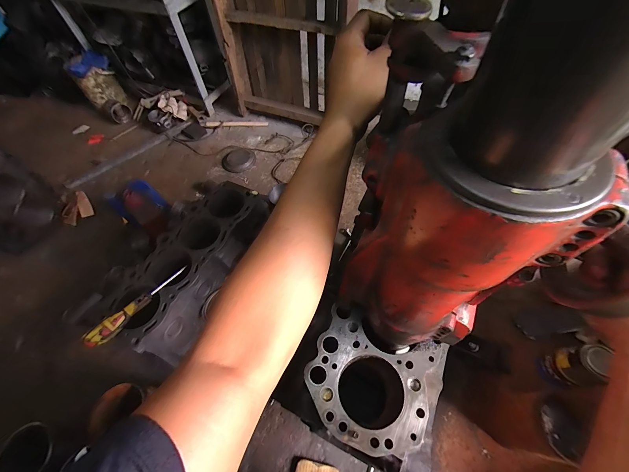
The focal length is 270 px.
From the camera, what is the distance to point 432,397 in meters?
0.41

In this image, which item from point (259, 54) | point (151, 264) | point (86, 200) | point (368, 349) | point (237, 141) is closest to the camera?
point (368, 349)

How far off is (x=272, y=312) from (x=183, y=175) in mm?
1013

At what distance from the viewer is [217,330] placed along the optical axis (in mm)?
228

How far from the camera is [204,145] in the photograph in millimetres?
1158

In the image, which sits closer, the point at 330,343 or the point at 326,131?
the point at 326,131

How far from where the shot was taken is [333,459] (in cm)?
60.0

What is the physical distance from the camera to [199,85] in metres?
1.12

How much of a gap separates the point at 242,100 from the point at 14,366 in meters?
1.15

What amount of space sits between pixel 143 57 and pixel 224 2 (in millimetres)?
458

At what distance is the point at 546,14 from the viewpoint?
0.313 ft

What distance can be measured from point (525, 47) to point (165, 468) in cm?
27.2

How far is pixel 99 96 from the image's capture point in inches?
46.70

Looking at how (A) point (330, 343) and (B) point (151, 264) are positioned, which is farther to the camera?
(B) point (151, 264)

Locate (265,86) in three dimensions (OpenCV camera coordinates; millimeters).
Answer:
(-211, -641, 1162)

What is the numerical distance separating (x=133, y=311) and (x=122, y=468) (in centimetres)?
42.1

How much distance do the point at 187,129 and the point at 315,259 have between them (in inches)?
46.60

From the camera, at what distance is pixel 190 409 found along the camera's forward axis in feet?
0.62

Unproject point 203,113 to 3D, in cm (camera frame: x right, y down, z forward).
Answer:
(-49.1, -53.8, 119.2)

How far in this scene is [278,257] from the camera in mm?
238

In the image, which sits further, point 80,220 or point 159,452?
point 80,220

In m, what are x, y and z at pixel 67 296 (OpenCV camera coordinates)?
(-0.896, 0.220, 0.980)

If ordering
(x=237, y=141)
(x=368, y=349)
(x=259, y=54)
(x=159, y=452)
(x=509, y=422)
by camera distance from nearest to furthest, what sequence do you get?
(x=159, y=452) < (x=368, y=349) < (x=509, y=422) < (x=259, y=54) < (x=237, y=141)
